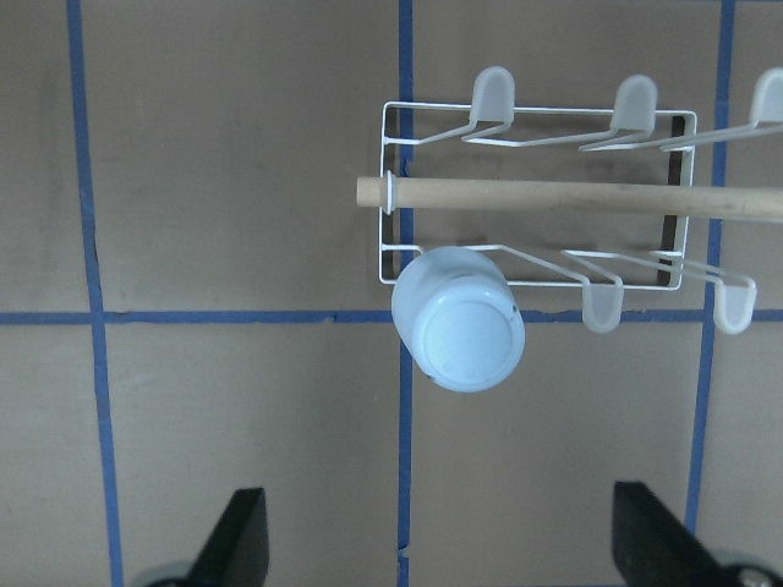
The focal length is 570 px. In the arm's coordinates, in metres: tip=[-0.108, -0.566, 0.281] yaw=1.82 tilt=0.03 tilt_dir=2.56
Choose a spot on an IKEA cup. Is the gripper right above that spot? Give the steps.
IKEA cup: pixel (458, 321)
Going straight down, the gripper lands at: (402, 334)
Gap right in the picture ≈ 0.023 m
Gap up in the picture ≈ 0.033 m
Picture right, in the arm's axes = (cos(yaw), sin(yaw)) = (cos(1.82), sin(1.82)) = (-0.247, 0.969)
Picture up, in the arm's axes = (-sin(yaw), cos(yaw)) = (-0.969, -0.247)
Move = gap right * picture right + gap up * picture up = 0.023 * (-0.247, 0.969) + 0.033 * (-0.969, -0.247) = (-0.038, 0.014) m
Goal = tip + move = (-0.108, -0.566) + (-0.038, 0.014) = (-0.146, -0.552) m
Length of the move = sqrt((-0.038)^2 + 0.014^2) = 0.040 m
Lined up (within 0.02 m)? 0.040 >= 0.02, so no
